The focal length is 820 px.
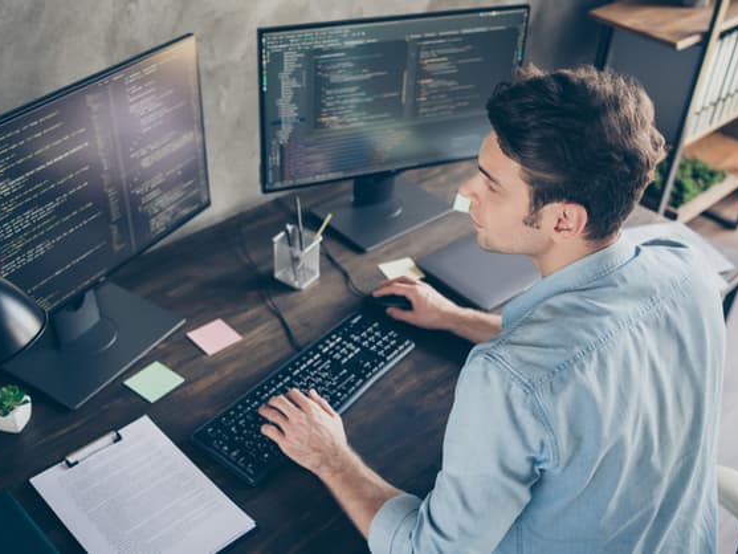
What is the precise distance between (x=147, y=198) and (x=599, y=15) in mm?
1874

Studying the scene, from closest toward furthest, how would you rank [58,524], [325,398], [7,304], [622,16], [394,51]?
[7,304] → [58,524] → [325,398] → [394,51] → [622,16]

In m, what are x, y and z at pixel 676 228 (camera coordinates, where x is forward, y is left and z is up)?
(1.97, -0.74, 0.12)

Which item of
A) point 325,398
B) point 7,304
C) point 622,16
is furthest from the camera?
point 622,16

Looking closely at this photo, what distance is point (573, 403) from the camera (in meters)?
1.07

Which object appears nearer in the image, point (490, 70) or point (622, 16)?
point (490, 70)

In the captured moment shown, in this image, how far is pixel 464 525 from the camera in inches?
43.8

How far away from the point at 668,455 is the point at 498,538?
0.27 meters

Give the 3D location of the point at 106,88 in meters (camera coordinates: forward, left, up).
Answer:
(1.35, 0.43, 0.31)

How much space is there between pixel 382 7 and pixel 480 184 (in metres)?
1.02

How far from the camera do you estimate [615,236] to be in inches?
49.5

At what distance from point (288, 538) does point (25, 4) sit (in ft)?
3.43

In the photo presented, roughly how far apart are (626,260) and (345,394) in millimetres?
568

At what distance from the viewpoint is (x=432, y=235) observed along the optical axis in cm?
201

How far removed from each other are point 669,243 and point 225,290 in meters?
0.92

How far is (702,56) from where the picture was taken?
8.80 ft

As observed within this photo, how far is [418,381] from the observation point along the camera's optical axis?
1586 millimetres

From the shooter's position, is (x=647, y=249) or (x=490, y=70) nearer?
(x=647, y=249)

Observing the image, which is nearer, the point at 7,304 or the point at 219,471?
the point at 7,304

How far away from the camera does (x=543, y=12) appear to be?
8.79 ft

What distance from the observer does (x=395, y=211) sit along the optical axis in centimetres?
206

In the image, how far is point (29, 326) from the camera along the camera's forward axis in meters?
1.11

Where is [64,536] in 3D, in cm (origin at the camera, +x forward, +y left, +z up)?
(126, 47, -40)
